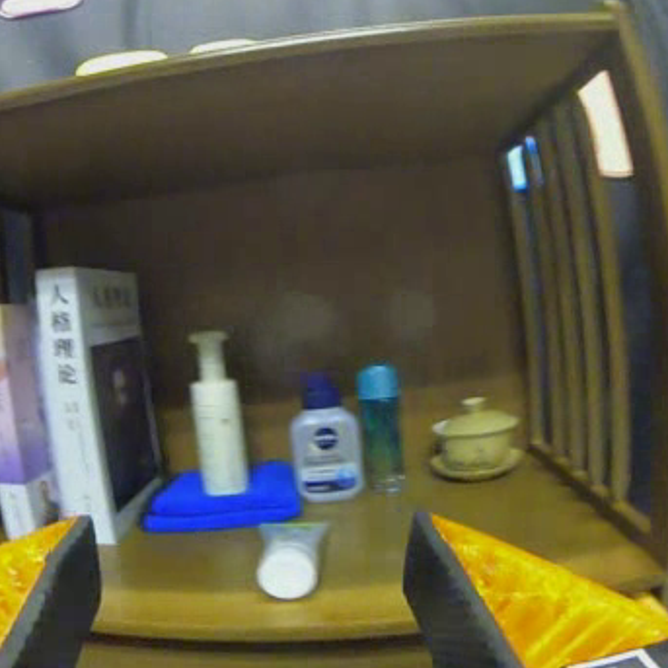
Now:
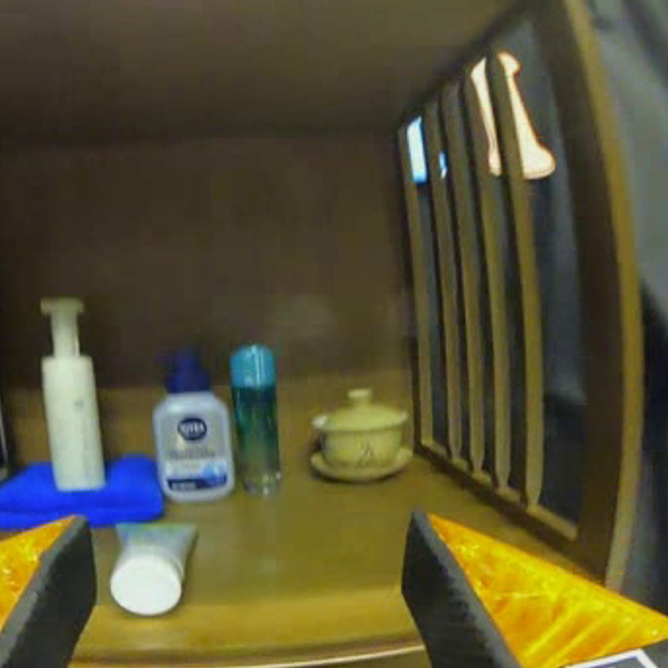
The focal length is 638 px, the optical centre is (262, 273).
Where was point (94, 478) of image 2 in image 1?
[239, 484]
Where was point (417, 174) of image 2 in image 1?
[520, 197]
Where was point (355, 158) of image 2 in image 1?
[467, 183]
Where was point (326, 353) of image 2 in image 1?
[450, 362]
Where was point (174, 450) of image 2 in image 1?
[309, 458]
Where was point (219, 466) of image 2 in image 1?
[349, 470]
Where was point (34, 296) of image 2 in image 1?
[182, 329]
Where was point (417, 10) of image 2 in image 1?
[495, 64]
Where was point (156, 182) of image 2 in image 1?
[285, 216]
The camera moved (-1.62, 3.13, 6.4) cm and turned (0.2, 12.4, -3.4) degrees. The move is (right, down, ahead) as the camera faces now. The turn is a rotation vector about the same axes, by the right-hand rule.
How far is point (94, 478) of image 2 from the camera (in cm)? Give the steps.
Same point in image 1: (239, 484)
Lens distortion: too large to triangulate
Estimated depth ≈ 48.6 cm
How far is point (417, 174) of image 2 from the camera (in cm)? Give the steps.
Same point in image 1: (520, 197)
Lens distortion: too large to triangulate
Estimated depth ≈ 59.0 cm
